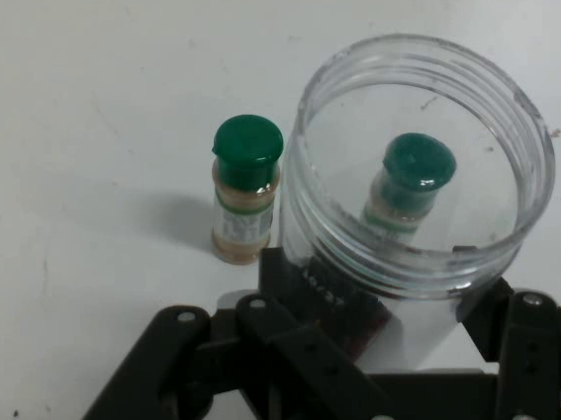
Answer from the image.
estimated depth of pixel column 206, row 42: 50 cm
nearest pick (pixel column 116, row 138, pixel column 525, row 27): Pixel column 116, row 138
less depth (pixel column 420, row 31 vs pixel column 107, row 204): Pixel column 107, row 204
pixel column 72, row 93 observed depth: 45 cm
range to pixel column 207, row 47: 50 cm
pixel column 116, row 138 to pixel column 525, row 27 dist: 39 cm
